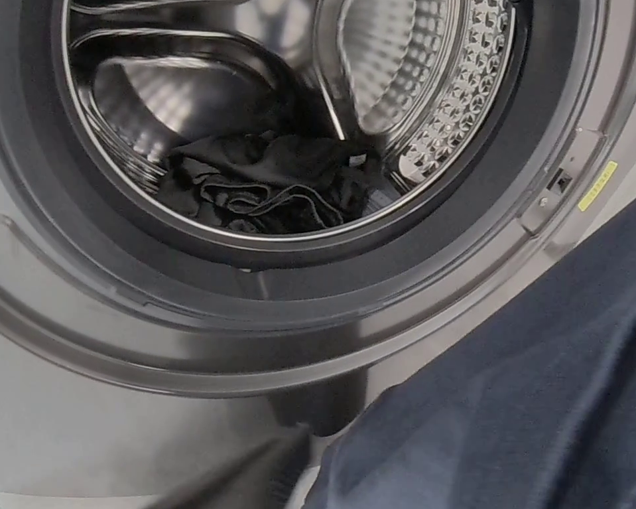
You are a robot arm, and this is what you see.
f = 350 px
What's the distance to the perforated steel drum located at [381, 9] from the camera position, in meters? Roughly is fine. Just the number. 0.37
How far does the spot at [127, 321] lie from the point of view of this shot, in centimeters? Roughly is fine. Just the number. 20
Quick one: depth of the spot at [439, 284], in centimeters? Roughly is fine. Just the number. 26
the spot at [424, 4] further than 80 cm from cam no
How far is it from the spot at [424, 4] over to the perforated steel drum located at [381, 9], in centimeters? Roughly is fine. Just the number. 6
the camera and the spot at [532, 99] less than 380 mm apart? yes
